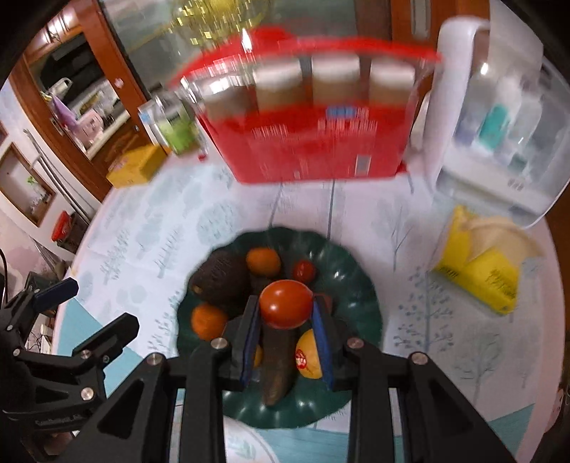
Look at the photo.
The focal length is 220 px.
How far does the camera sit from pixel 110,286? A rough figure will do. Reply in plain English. From the lens, pixel 110,286 is about 32cm away.
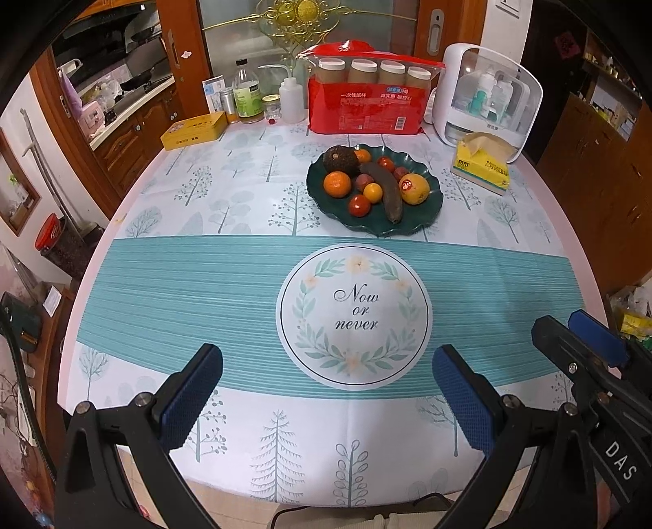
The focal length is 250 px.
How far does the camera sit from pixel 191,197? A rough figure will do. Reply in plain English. From the lens, pixel 191,197 is about 43cm away.
